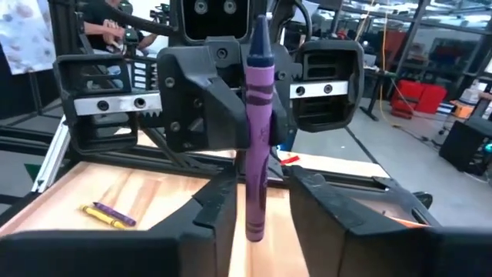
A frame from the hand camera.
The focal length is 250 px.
Is the yellow crayon located at (88, 210) beyond where the jaws end up after a 50 cm advance along their pointing direction? (yes/no)
no
How far into the scene is the purple crayon located at (260, 66), counting from the camera (centimetres)?
Approximately 7.8 cm.
Estimate the vertical offset, in the end effector's frame, from the end-effector axis to the purple crayon located at (260, 66). (in centimetres)
4.9 cm up in the wrist view.
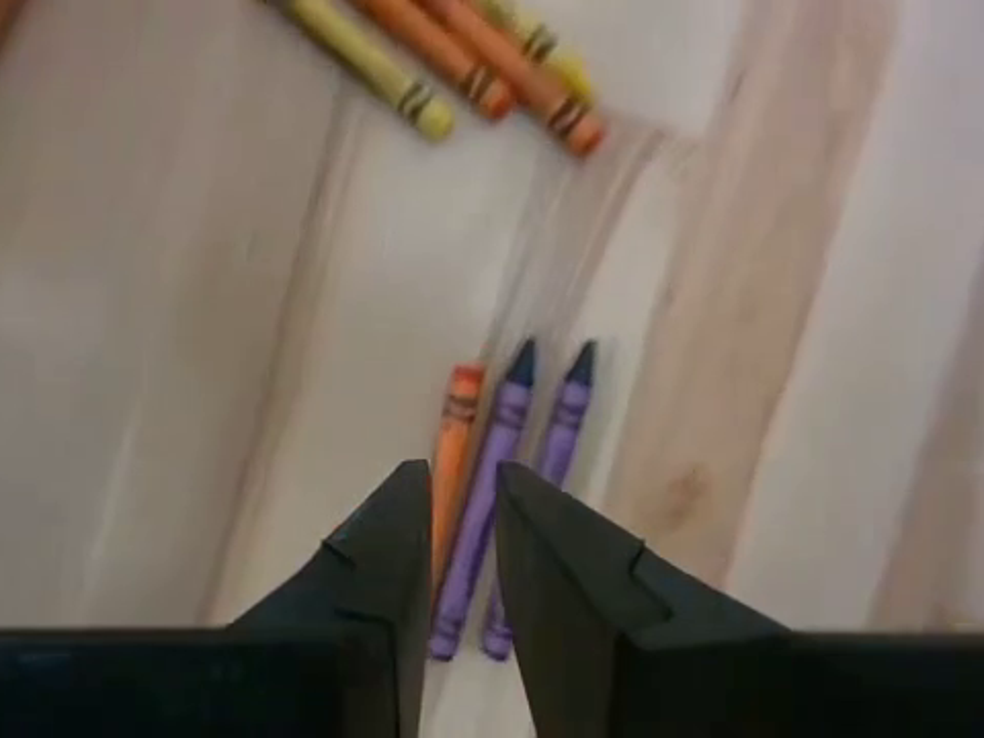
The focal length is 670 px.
Is the purple crayon located at (517, 382) beyond where the jaws end up after a 4 cm advance along their pointing direction? (yes/no)
yes
How far into the scene is the orange crayon located at (445, 48), counting from the camera (centimetres)?
Approximately 17.2 cm.
Estimate the vertical offset, in the end effector's frame, from the end-effector axis to the orange crayon located at (445, 48). (in centimetres)
7.7 cm up in the wrist view.
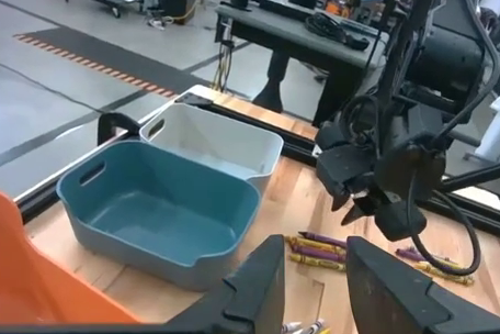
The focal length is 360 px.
Is the teal bin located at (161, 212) beyond where the jaws end up after a 83 cm advance along their pointing direction? (yes/no)
no
How far into the scene is the purple crayon located at (309, 235), counting from the camera (centimetres)?
Approximately 52.9 cm.
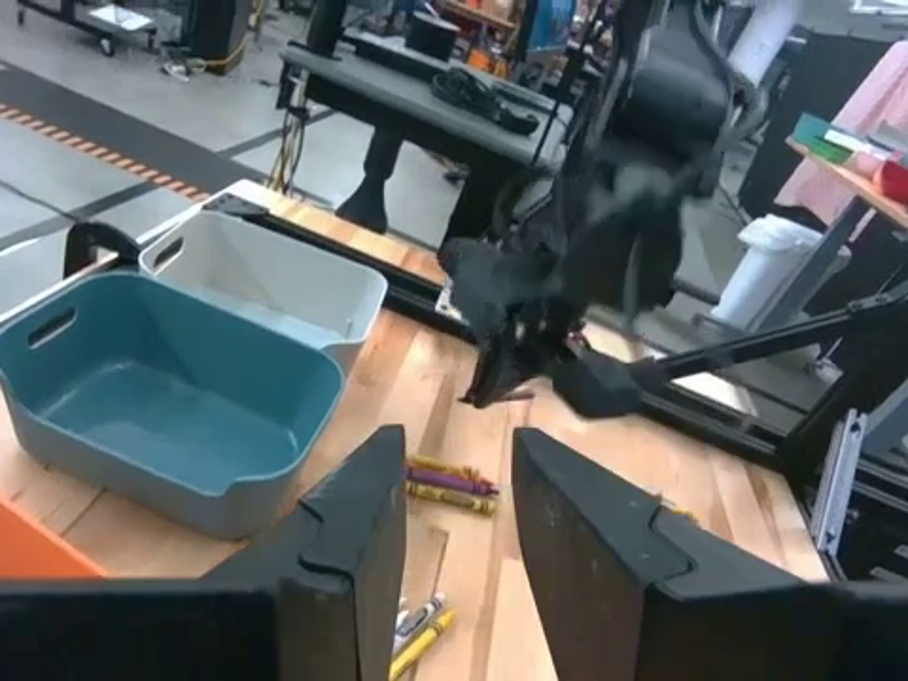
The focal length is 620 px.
Is the teal bin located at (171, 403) beyond where the jaws end up after a 60 cm advance along their pointing direction? (yes/no)
no
How far into the scene is the purple crayon, counting from the camera (centimetres)?
Approximately 50.0 cm.
